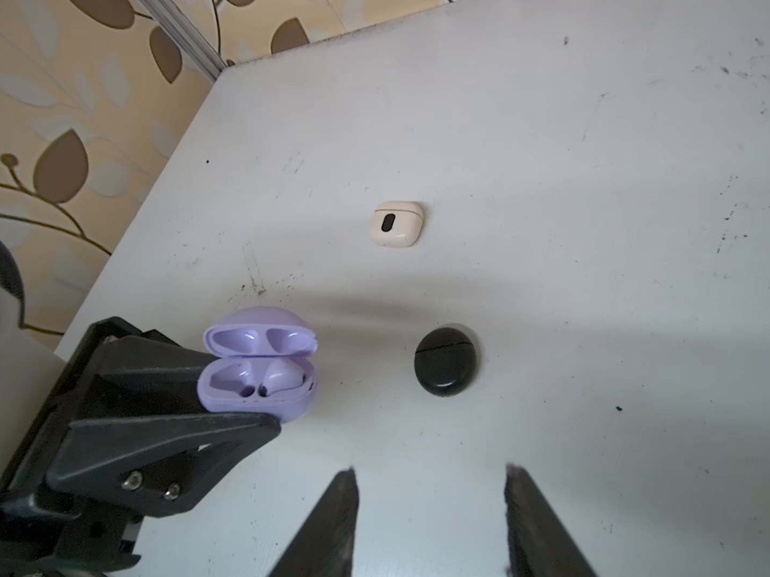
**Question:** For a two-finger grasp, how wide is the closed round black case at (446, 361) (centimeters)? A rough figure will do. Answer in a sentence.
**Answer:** The closed round black case at (446, 361) is roughly 5 cm across.

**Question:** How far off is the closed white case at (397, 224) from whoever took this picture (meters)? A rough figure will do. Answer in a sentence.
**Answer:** In camera coordinates, the closed white case at (397, 224) has a depth of 0.34 m.

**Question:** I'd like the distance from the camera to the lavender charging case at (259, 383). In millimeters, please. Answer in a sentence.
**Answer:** From the lens, the lavender charging case at (259, 383) is about 158 mm away.

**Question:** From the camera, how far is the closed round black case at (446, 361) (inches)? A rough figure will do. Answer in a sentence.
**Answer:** From where the picture was taken, the closed round black case at (446, 361) is about 11 in away.

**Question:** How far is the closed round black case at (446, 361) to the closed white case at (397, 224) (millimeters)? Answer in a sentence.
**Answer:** The distance from the closed round black case at (446, 361) to the closed white case at (397, 224) is 137 mm.

